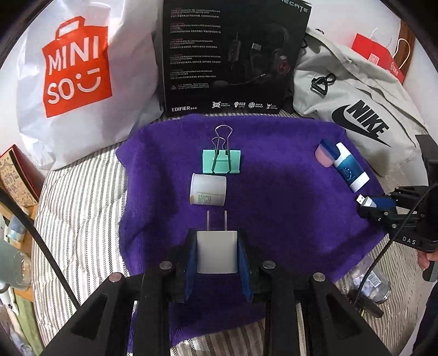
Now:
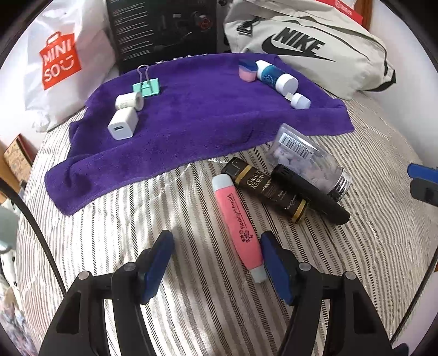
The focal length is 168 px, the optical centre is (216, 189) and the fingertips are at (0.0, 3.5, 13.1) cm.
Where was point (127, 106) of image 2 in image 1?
[212, 204]
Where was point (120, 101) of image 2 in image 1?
[198, 189]
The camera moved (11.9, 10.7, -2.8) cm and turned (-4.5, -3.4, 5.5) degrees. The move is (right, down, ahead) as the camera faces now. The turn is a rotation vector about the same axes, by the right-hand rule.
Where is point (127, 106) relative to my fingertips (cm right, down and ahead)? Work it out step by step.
Same point in image 1: (212, 204)
Lens distortion: too large to triangulate
Depth ~ 17.7 cm
Right of the camera ~ -11.5 cm
Down from the camera ~ -10.8 cm
From the fingertips = (right, down, depth) - fingertips = (-11.5, -10.8, 17.7) - (0.0, 3.5, 13.1) = (-11.5, -14.3, 4.6) cm
Between the fingers? no
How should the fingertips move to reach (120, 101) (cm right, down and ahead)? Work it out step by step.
Same point in image 1: (198, 189)
Lens distortion: too large to triangulate
Depth ~ 17.2 cm
Right of the camera ~ -12.6 cm
Down from the camera ~ -11.7 cm
From the fingertips = (right, down, depth) - fingertips = (-12.6, -11.7, 17.2) - (0.0, 3.5, 13.1) = (-12.6, -15.2, 4.1) cm
Between the fingers? no
